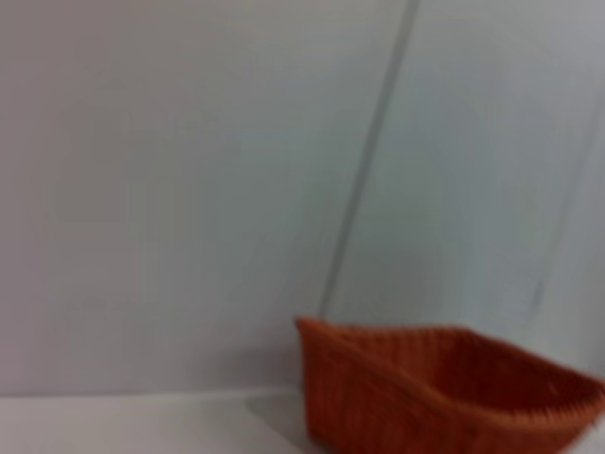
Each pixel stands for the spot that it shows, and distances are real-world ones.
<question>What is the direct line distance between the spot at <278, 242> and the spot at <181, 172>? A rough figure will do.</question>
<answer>0.12 meters</answer>
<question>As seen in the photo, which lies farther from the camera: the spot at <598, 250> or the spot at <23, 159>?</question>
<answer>the spot at <598, 250></answer>
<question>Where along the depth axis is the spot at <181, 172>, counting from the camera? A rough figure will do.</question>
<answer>0.47 meters</answer>
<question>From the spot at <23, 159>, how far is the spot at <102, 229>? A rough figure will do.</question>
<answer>0.08 meters</answer>
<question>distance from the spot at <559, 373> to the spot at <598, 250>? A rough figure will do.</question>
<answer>0.34 meters</answer>
